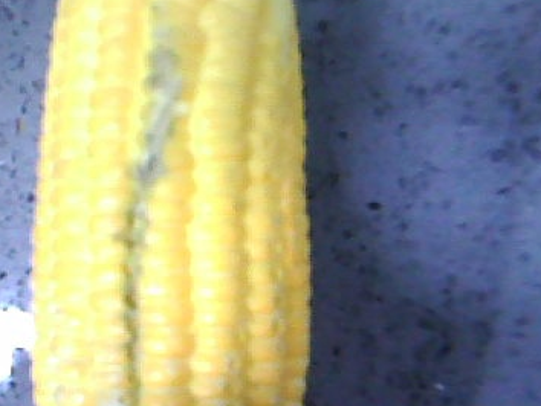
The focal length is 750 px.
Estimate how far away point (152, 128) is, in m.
0.106
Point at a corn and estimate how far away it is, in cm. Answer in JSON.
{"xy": [173, 209], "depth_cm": 10.6}
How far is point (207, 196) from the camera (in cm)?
10.6
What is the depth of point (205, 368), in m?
0.106
